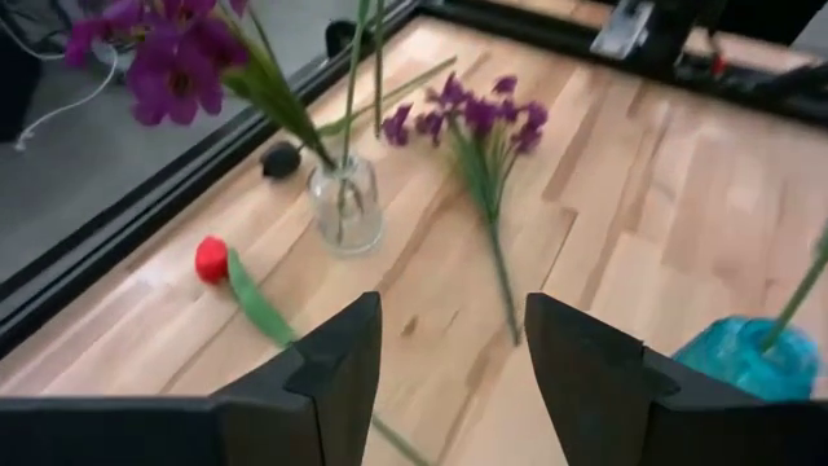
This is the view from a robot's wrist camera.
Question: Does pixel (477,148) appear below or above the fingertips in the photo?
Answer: Above.

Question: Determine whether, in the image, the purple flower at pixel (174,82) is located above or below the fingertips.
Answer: Above.

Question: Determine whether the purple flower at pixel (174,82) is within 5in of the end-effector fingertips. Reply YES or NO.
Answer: NO.

